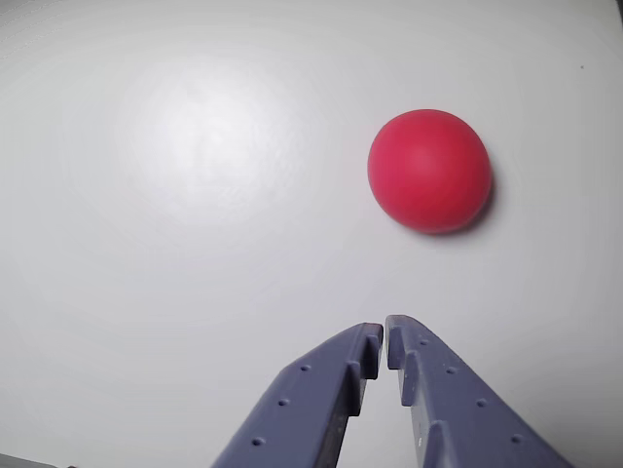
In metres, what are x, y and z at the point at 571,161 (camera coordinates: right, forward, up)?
(0.136, 0.302, 0.043)

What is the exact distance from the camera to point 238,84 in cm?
31.4

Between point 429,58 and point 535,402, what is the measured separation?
0.730ft

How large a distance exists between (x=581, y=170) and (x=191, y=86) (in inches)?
9.83

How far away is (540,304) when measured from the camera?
30.1 cm

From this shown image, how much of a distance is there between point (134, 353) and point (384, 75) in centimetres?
23.1

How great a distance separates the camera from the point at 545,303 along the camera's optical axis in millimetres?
301

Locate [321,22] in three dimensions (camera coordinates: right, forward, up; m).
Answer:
(-0.018, 0.315, 0.131)

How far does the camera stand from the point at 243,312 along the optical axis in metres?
0.306

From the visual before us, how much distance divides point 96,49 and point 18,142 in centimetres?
9.0

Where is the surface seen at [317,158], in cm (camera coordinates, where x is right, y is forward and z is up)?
(-1.9, 31.1, 4.2)

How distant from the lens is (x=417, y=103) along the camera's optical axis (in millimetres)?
310

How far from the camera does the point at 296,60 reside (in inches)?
12.40

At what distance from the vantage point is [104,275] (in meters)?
0.306

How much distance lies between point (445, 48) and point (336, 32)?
69 millimetres

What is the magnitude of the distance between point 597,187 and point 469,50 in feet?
0.384

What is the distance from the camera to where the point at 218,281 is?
0.307m

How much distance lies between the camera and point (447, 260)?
30.7 cm
